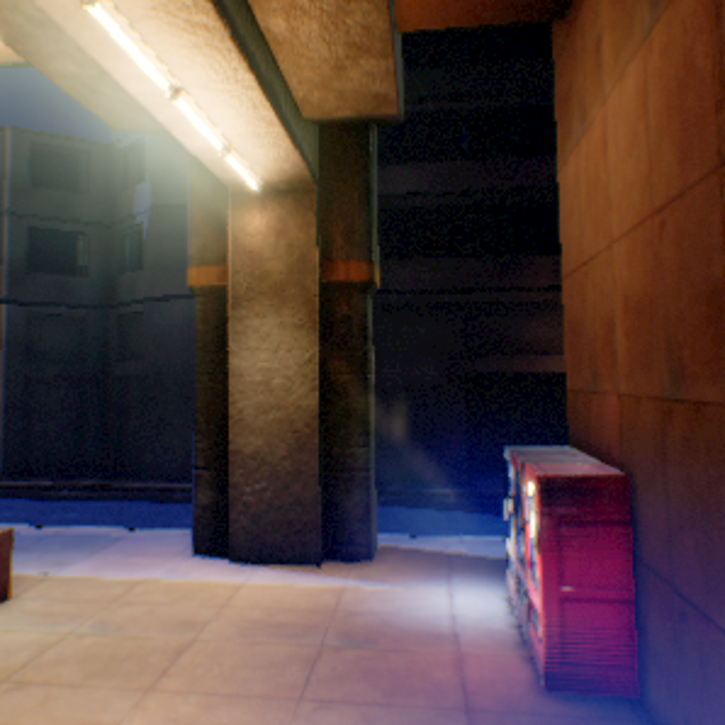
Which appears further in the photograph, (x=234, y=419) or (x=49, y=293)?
(x=49, y=293)

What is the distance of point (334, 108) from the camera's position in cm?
1088

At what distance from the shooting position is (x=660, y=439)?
6.69 meters

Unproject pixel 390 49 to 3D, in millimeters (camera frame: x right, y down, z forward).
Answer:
(298, -3703, 8949)

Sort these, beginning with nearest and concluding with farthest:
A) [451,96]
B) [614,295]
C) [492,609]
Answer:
[614,295] < [492,609] < [451,96]

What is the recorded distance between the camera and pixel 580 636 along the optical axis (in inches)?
310

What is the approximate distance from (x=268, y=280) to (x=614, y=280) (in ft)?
20.7

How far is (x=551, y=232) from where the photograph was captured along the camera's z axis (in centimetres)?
2429

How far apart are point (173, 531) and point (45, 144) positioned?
16.5 meters

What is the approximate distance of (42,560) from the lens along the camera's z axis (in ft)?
41.8

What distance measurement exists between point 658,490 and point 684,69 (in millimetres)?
3359

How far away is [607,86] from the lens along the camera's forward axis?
7959 millimetres

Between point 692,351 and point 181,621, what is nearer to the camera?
point 692,351

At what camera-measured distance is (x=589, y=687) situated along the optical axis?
7866 millimetres

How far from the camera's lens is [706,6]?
5.18m

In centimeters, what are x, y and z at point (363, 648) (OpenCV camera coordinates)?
(-4, 312, 894)

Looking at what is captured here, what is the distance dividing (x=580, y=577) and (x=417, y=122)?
764 inches

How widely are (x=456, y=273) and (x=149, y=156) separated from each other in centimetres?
1078

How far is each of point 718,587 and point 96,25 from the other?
21.9 ft

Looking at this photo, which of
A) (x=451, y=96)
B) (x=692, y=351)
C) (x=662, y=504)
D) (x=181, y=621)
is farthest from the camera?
(x=451, y=96)

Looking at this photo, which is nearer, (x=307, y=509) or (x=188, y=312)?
(x=307, y=509)

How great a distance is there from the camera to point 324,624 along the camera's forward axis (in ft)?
32.0

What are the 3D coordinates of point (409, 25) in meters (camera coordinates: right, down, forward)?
(0.60, -4.53, 10.16)
